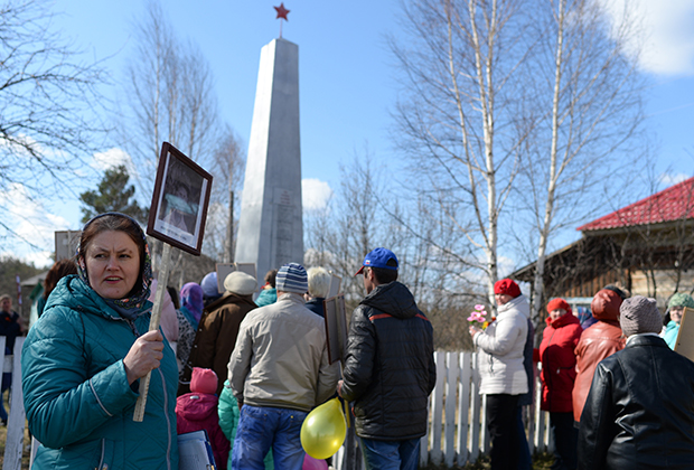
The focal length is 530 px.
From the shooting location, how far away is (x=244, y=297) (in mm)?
4430

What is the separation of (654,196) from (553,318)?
6186 millimetres

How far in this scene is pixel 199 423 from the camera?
354cm

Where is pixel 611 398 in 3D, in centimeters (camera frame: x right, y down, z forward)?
(127, 78, 252)

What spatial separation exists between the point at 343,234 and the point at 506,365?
30.3 ft

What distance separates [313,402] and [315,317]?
54cm

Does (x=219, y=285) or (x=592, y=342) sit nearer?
(x=592, y=342)

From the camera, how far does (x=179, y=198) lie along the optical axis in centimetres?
171

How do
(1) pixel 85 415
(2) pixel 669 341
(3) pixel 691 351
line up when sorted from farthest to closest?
(2) pixel 669 341, (3) pixel 691 351, (1) pixel 85 415

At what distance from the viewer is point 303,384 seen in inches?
128

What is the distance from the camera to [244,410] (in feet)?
10.5

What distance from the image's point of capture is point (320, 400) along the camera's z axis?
134 inches

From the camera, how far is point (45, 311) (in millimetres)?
1551

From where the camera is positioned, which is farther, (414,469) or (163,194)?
(414,469)

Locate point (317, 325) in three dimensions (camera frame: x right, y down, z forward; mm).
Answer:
(-186, 565, 3299)

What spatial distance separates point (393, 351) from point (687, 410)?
4.84 feet

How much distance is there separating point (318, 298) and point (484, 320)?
5.93 feet

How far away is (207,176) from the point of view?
1.85 m

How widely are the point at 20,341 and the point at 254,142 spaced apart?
646 centimetres

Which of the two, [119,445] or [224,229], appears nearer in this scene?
[119,445]

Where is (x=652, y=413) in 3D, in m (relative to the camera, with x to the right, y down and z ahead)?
(1.40, 0.82, 2.41)

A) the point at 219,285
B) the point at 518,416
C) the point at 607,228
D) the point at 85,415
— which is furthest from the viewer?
the point at 607,228

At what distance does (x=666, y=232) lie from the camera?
9.86 meters
